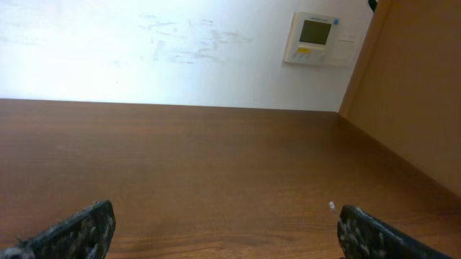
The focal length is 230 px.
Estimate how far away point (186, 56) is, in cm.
56.6
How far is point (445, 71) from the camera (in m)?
0.491
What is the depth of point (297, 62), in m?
0.645
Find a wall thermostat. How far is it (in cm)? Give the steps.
Location: (314, 46)
Edge pixels: (318, 64), (326, 15)
Size in pixels = sqrt((326 - 318)**2 + (64 - 15)**2) = 50 px
True size ~ 12.6 cm
Distance = focal length * true size / size in pixels = 230 * 12.6 / 50 = 58.0 cm
